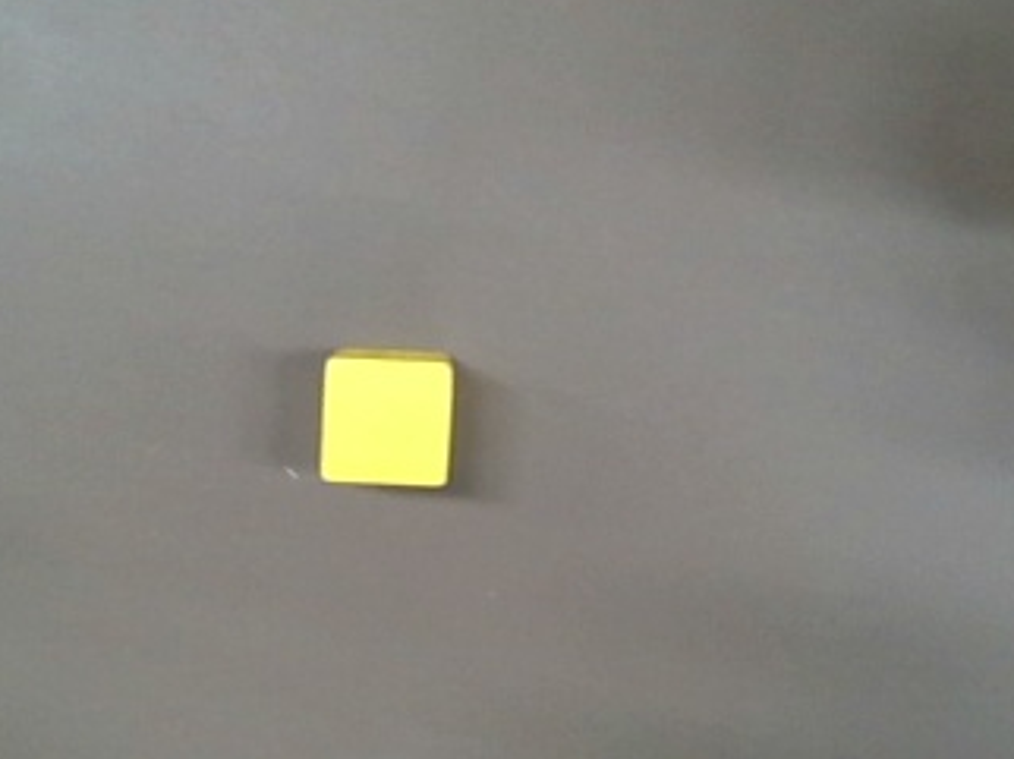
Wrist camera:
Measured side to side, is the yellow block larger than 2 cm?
Yes
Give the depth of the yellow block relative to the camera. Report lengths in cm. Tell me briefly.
45.9 cm.
